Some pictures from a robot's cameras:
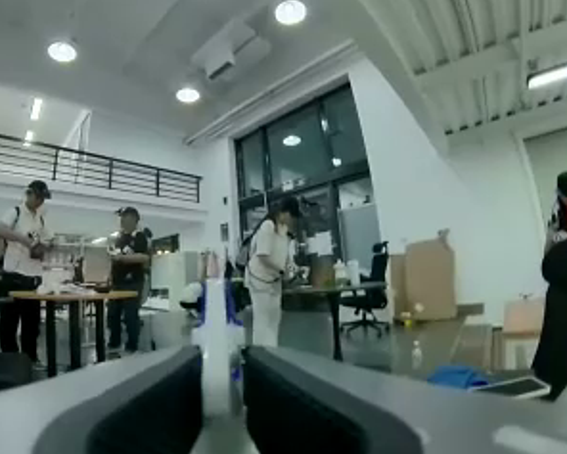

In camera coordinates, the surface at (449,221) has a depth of 13.2 ft.
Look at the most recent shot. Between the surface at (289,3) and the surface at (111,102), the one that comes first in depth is the surface at (289,3).
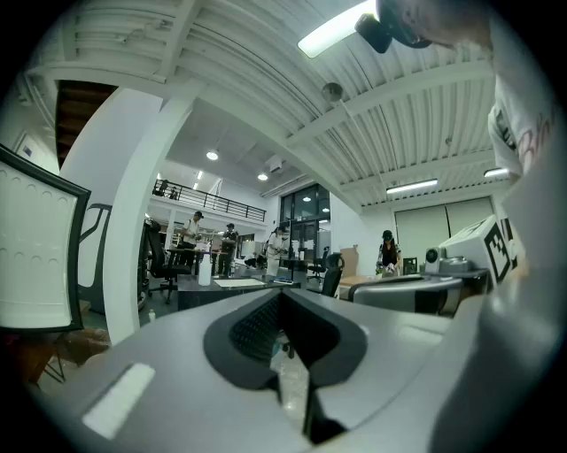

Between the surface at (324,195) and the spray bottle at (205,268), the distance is 19.8 ft.
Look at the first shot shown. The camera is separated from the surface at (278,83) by 17.4 ft.
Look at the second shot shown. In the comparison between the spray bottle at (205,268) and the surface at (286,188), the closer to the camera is the spray bottle at (205,268).
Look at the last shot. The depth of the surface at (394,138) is 4.7 ft.
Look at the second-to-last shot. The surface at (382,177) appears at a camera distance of 15.1 ft.
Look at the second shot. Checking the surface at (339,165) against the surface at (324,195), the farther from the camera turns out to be the surface at (324,195).
